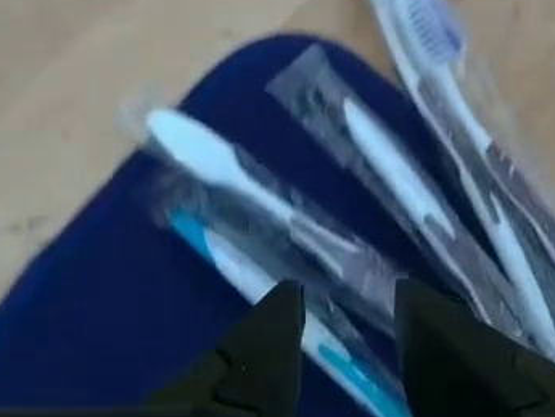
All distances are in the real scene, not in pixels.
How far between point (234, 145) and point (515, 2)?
0.483ft

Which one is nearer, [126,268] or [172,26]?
[126,268]

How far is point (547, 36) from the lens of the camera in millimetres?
225

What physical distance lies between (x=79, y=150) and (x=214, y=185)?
0.148 feet

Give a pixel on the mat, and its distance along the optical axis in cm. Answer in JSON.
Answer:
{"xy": [84, 330], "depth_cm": 15.4}

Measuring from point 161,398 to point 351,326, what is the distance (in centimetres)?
11.1

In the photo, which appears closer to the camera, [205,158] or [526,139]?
[205,158]

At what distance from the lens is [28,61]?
16.9 cm

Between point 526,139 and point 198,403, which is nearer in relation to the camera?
point 198,403

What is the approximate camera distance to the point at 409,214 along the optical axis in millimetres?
178

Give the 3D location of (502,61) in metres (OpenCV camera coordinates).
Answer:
(0.095, -0.062, 0.216)

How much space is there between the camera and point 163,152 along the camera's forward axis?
0.549ft

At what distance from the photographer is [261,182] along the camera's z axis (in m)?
0.168

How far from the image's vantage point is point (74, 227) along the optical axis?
160 millimetres

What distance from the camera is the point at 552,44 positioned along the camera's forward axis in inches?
8.85

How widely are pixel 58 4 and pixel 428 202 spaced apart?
142 millimetres

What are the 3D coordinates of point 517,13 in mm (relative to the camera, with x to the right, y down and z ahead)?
(106, -86, 224)

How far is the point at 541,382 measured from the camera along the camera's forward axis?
63 millimetres
